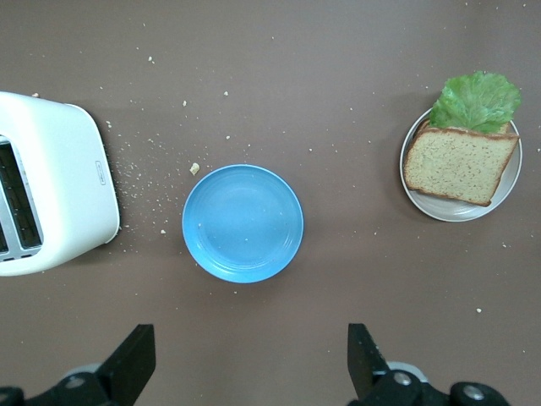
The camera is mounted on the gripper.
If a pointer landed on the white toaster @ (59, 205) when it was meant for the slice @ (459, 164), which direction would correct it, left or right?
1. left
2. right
2. right
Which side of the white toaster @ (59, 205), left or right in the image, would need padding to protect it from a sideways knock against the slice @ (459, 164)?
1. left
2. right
2. right
